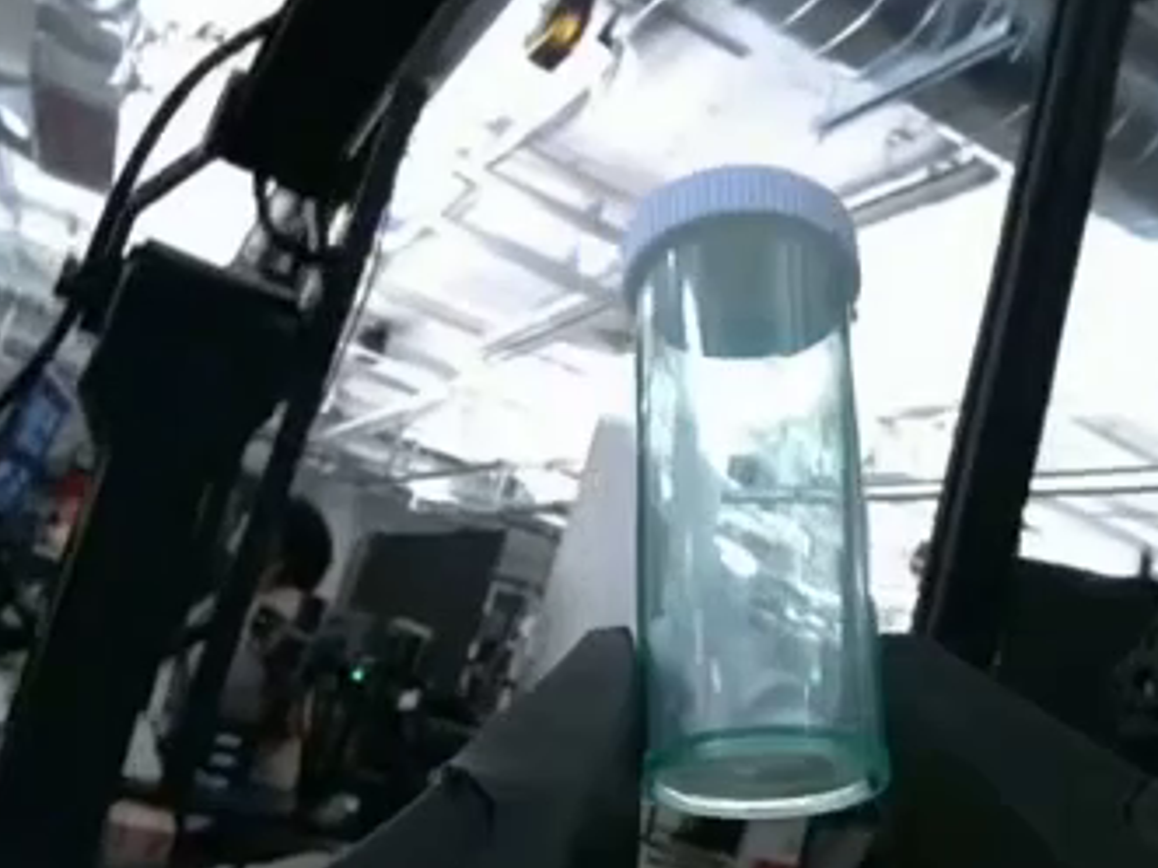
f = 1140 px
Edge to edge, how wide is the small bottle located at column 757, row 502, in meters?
Roughly 0.021 m.
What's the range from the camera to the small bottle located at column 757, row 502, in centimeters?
Depth: 10.4 cm.
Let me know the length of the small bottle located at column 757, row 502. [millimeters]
63 mm or so.
